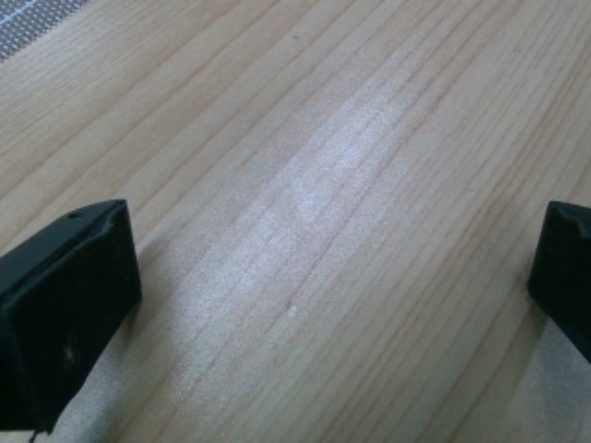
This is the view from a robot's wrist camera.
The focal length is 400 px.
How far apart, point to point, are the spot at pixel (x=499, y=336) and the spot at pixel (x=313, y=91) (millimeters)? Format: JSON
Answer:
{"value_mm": 83}
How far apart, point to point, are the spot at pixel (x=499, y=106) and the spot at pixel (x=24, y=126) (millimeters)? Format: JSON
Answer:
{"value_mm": 138}
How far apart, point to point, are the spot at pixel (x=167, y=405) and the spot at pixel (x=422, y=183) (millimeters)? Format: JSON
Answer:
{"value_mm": 83}
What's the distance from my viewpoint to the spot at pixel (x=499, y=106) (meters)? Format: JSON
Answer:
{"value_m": 0.116}
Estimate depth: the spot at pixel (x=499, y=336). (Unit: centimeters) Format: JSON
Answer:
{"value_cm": 9.2}
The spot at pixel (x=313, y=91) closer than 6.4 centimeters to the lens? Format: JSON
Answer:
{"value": false}
